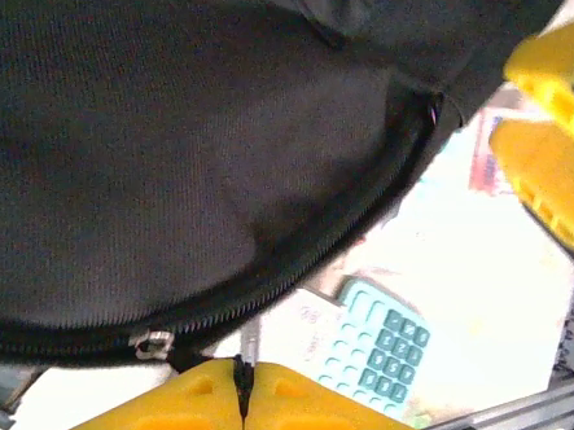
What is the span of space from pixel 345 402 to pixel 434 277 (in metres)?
0.404

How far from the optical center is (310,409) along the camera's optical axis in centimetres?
7.4

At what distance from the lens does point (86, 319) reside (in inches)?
7.83

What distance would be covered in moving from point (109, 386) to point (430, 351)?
0.987 feet

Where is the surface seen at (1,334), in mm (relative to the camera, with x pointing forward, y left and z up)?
(185, 108, -46)

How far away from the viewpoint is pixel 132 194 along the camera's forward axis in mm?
217

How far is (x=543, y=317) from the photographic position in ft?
1.922

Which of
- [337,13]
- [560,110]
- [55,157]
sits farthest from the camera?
[337,13]

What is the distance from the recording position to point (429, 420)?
51.5 cm

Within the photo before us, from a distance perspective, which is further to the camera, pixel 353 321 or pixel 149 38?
pixel 353 321

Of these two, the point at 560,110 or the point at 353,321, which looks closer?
the point at 560,110

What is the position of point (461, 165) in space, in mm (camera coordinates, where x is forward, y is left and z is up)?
(445, -147, 42)

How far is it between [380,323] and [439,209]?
11.0cm

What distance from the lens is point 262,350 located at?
0.329m

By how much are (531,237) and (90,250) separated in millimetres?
461

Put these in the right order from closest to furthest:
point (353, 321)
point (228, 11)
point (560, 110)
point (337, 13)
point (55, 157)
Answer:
point (560, 110) < point (55, 157) < point (228, 11) < point (337, 13) < point (353, 321)

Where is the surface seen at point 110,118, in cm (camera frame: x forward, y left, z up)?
(21.1, 7.5, 4.1)

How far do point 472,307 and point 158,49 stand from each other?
401 millimetres

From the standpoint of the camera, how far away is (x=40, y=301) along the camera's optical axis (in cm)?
19.4

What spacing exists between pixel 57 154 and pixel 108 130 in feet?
0.077

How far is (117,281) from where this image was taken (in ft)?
0.683

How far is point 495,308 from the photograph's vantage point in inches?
20.83

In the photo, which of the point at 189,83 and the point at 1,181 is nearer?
the point at 1,181
